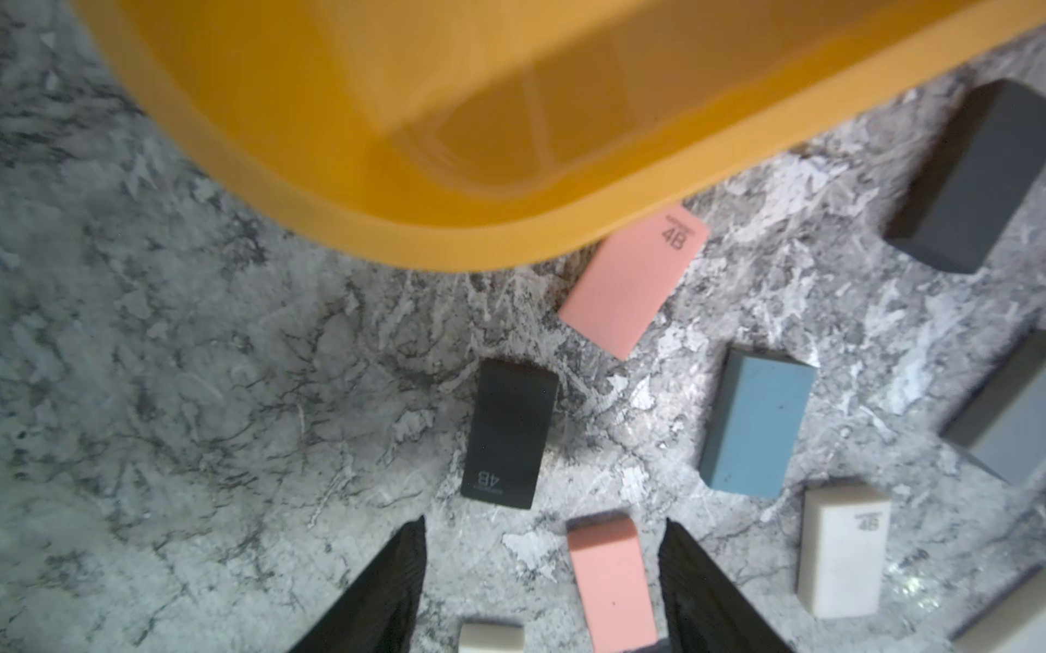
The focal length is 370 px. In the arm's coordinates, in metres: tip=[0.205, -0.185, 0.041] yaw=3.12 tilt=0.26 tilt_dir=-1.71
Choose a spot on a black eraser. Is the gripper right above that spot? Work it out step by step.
Black eraser: at (510, 433)
Spot straight below the gripper: (532, 479)
Offset right in the image ≈ -0.006 m
Offset up in the image ≈ 0.016 m
Image right, in the arm's axes = (cos(yaw), sin(yaw)) = (cos(3.12), sin(3.12)) = (-1.000, 0.022)
Image up, in the arm's axes = (-sin(yaw), cos(yaw)) = (-0.022, -1.000)
Move = offset right × image right + offset up × image up = -0.006 × (-1.000, 0.022) + 0.016 × (-0.022, -1.000) = (0.006, -0.016) m
Target = tip + move = (0.205, -0.185) + (0.006, -0.016) = (0.211, -0.201) m
Distance to move = √(0.006² + (-0.016)²) = 0.017 m
Lined up (within 0.02 m)? 0.017 < 0.02, so yes
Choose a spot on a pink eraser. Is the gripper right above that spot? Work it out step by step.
Pink eraser: at (612, 583)
Spot straight below the gripper: (532, 479)
Offset right in the image ≈ 0.028 m
Offset up in the image ≈ -0.037 m
Image right, in the arm's axes = (cos(yaw), sin(yaw)) = (cos(3.12), sin(3.12)) = (-1.000, 0.022)
Image up, in the arm's axes = (-sin(yaw), cos(yaw)) = (-0.022, -1.000)
Move = offset right × image right + offset up × image up = 0.028 × (-1.000, 0.022) + (-0.037) × (-0.022, -1.000) = (-0.027, 0.038) m
Target = tip + move = (0.205, -0.185) + (-0.027, 0.038) = (0.178, -0.147) m
Distance to move = √((-0.027)² + 0.038²) = 0.047 m
Lined up (within 0.02 m)? 0.047 ≥ 0.02, so no
